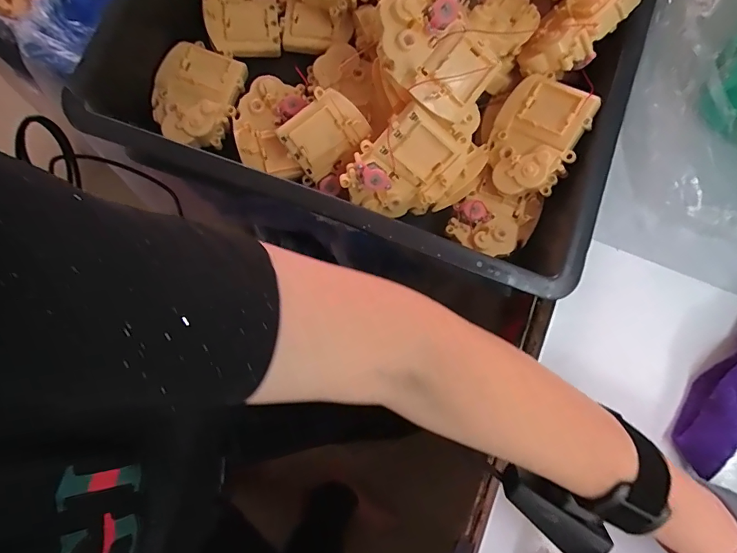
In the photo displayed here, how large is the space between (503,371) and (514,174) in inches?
8.02

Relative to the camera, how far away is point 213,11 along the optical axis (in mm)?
404

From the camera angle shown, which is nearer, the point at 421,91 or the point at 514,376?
the point at 514,376

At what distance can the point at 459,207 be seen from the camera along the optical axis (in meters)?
0.39

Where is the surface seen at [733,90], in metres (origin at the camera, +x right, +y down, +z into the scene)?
(0.288, -0.146, 0.349)

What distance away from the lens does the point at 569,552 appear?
0.938 feet

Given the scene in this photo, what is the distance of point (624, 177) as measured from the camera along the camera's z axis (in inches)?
14.56

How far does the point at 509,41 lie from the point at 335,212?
0.643 feet

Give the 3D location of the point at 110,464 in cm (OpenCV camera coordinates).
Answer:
(-11.6, 8.5, 20.0)

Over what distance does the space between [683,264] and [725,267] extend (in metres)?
0.03

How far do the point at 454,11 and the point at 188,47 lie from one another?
0.783 ft

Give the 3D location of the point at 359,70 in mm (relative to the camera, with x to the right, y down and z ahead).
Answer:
(-9, -189, 406)

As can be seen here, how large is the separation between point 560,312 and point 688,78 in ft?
0.70

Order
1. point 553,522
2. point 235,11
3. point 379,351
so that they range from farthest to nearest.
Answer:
point 235,11 → point 553,522 → point 379,351

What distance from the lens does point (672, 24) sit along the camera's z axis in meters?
0.36

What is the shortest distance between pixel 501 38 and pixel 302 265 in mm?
261

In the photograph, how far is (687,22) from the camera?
13.63 inches

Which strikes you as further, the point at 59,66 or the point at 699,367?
the point at 59,66

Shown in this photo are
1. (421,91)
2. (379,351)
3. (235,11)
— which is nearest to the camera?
(379,351)

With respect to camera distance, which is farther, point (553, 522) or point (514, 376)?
point (553, 522)

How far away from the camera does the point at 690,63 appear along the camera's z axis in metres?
0.35

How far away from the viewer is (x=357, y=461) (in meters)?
0.88

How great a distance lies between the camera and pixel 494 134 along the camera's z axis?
1.268 ft
